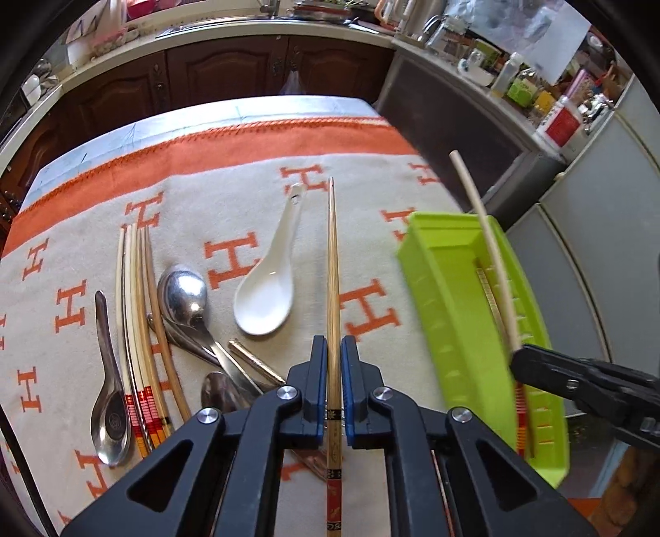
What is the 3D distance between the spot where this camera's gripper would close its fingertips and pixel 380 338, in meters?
0.073

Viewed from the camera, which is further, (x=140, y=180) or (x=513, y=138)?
(x=513, y=138)

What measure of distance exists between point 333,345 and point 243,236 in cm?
13.2

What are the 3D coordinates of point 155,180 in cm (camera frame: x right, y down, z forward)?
(-18.9, -10.9, 21.4)

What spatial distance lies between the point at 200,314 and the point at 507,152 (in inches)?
26.18

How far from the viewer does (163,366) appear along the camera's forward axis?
0.475 ft

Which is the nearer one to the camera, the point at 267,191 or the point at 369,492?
the point at 369,492

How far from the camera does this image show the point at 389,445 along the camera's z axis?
0.207 ft

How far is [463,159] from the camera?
56.3 centimetres

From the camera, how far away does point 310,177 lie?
10.01 inches

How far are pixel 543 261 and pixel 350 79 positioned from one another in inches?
32.66

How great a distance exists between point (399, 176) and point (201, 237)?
0.780 feet

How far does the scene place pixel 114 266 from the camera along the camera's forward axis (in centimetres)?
16.6

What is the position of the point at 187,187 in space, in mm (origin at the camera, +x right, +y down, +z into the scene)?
(-143, -94, 217)

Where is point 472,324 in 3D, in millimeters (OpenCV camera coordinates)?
(136, 42, 211)

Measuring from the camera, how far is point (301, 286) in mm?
196

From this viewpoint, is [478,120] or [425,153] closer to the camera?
[478,120]

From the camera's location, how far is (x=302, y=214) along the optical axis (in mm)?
228

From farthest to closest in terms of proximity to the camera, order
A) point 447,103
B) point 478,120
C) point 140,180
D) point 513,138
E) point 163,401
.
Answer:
point 447,103, point 478,120, point 513,138, point 140,180, point 163,401

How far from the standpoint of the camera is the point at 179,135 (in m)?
0.260

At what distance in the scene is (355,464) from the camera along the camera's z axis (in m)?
0.142

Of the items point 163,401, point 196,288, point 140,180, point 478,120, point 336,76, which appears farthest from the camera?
point 336,76

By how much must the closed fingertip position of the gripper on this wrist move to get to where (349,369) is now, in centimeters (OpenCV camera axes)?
(0.8, 0.0, -3.6)

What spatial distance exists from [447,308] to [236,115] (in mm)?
369

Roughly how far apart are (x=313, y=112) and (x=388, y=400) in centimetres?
40.1

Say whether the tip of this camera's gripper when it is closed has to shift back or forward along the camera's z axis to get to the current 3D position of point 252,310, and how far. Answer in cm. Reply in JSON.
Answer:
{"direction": "forward", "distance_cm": 4.3}

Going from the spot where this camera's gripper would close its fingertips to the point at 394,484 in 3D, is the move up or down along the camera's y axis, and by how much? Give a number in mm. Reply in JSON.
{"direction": "down", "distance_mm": 17}
